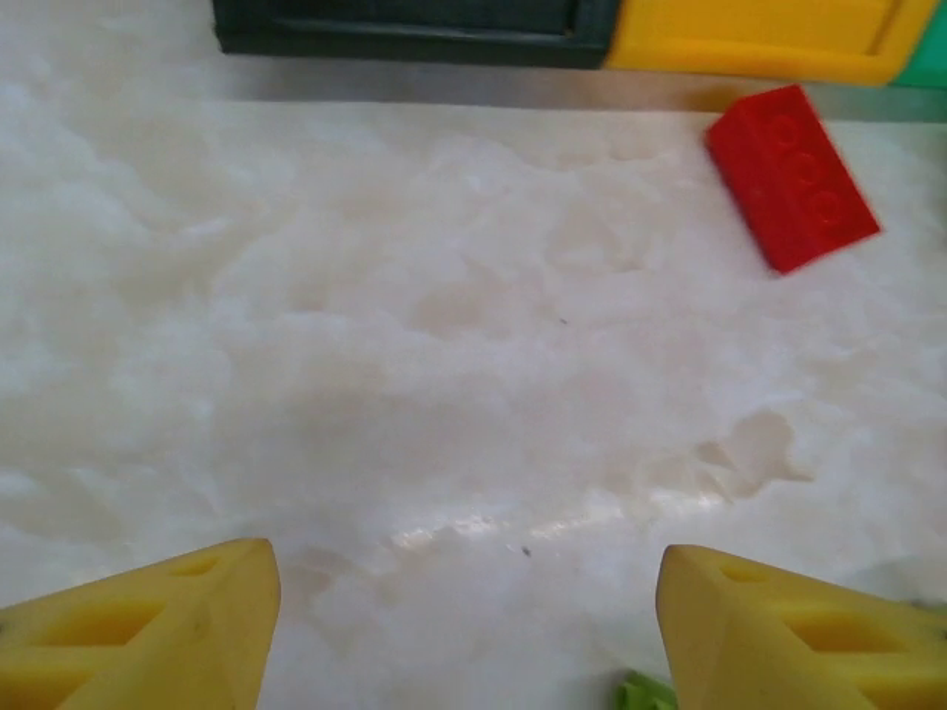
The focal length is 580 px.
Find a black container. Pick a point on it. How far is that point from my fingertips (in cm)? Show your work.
Where the fingertips would meet: pixel (468, 572), depth ~ 9.4 cm
Black container: pixel (514, 33), depth ~ 18.0 cm
Ahead = object depth - fingertip depth = 18.0 - 9.4 = 8.6 cm
Right of the fingertips ~ 1.5 cm
Down from the fingertips ~ -13.6 cm
Straight-line distance = sqrt(ahead**2 + right**2 + down**2) = sqrt(8.6**2 + 1.5**2 + (-13.6)**2) = 16.2 cm
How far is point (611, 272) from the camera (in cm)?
20.3
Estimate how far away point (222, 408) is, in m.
0.163
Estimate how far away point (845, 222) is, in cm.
20.3
